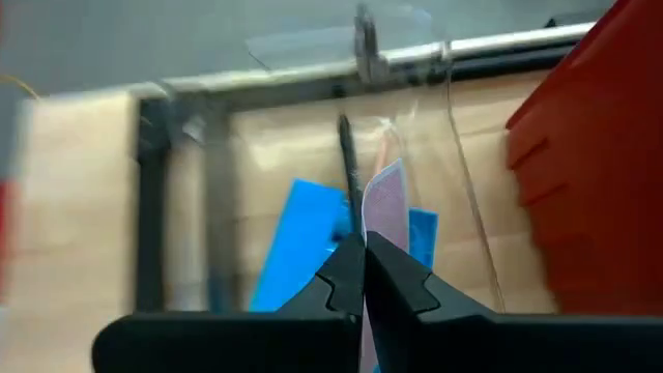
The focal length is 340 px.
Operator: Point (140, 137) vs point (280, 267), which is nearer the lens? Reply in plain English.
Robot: I'd say point (280, 267).
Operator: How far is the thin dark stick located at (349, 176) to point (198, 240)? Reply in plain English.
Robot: Straight line: 134mm.
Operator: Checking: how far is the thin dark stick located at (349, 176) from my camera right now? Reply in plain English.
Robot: I'd estimate 278mm.
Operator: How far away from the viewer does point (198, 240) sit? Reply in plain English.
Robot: Approximately 271mm.
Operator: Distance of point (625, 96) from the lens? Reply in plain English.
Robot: The depth is 156mm.
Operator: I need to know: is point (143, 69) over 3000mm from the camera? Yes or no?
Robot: no
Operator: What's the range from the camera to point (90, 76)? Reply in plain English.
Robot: Around 1274mm.
